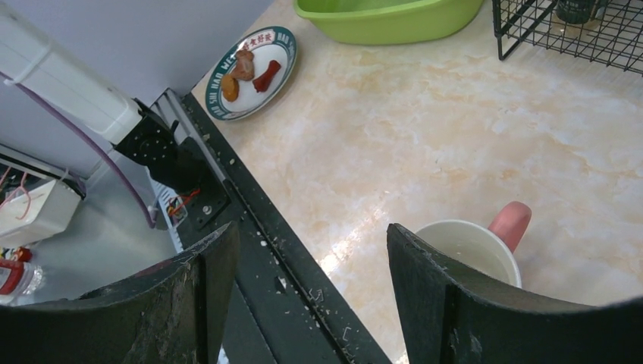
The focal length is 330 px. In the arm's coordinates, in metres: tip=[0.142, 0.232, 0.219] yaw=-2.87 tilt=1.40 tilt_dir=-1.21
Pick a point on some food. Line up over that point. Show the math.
Food: pixel (261, 81)
Spot straight below the gripper: (419, 300)
Offset right in the picture ≈ -0.199 m
Offset up in the picture ≈ 0.358 m
Picture right, in the arm's axes = (cos(yaw), sin(yaw)) = (cos(-2.87), sin(-2.87)) = (-0.963, -0.268)
Picture up, in the arm's axes = (-sin(yaw), cos(yaw)) = (0.268, -0.963)
Move = offset right * picture right + offset up * picture up = -0.199 * (-0.963, -0.268) + 0.358 * (0.268, -0.963) = (0.288, -0.291) m
Goal = tip + move = (0.142, 0.232) + (0.288, -0.291) = (0.430, -0.059) m
Distance to move = sqrt(0.288^2 + (-0.291)^2) = 0.409 m
Lined up before moving (within 0.02 m)? 0.409 >= 0.02, so no
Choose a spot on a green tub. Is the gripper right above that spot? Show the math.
Green tub: pixel (358, 22)
Spot straight below the gripper: (419, 300)
Offset right in the picture ≈ -0.014 m
Offset up in the picture ≈ 0.343 m
Picture right, in the arm's axes = (cos(yaw), sin(yaw)) = (cos(-2.87), sin(-2.87)) = (-0.963, -0.268)
Picture up, in the arm's axes = (-sin(yaw), cos(yaw)) = (0.268, -0.963)
Move = offset right * picture right + offset up * picture up = -0.014 * (-0.963, -0.268) + 0.343 * (0.268, -0.963) = (0.105, -0.327) m
Goal = tip + move = (0.142, 0.232) + (0.105, -0.327) = (0.247, -0.095) m
Distance to move = sqrt(0.105^2 + (-0.327)^2) = 0.343 m
Lined up (within 0.02 m)? 0.343 >= 0.02, so no
